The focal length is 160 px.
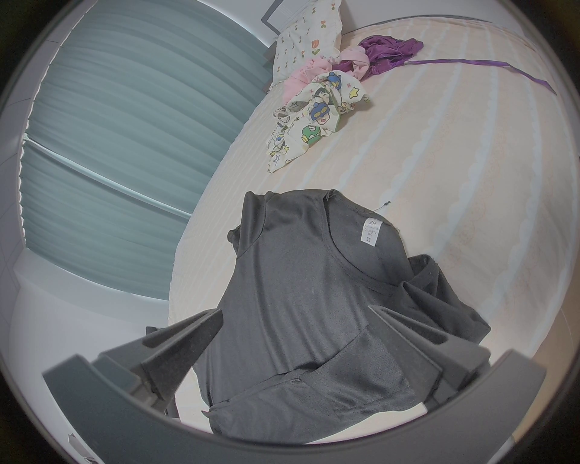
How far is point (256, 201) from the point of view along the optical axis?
0.357 metres

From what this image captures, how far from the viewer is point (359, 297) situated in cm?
15.5

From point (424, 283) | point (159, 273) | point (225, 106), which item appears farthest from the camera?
point (159, 273)

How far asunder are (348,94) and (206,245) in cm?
65.9

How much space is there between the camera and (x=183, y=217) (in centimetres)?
146.6

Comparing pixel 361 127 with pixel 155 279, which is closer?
pixel 361 127

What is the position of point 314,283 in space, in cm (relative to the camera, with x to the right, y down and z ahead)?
(3.3, 6.9, 20.3)

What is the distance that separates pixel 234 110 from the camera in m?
1.154

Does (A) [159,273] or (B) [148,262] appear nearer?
(B) [148,262]

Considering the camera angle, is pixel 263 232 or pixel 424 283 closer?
pixel 424 283

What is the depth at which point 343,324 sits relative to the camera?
15.6 cm

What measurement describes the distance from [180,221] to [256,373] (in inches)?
67.76

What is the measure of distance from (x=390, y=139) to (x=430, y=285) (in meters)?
0.203

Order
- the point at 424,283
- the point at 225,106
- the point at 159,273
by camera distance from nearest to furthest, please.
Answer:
the point at 424,283 → the point at 225,106 → the point at 159,273

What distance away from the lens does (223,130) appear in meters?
1.212

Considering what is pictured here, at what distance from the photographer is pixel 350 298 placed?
163 mm

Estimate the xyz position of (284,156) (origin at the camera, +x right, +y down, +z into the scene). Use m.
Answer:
(-0.012, -0.175, 0.343)

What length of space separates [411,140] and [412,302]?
0.204 metres

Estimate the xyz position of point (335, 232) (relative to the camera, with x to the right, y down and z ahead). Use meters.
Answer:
(0.063, 0.001, 0.209)

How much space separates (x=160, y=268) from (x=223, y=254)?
1904 millimetres

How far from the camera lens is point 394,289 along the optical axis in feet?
0.416

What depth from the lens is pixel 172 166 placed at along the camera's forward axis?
1.166 meters

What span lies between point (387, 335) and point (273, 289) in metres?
0.204
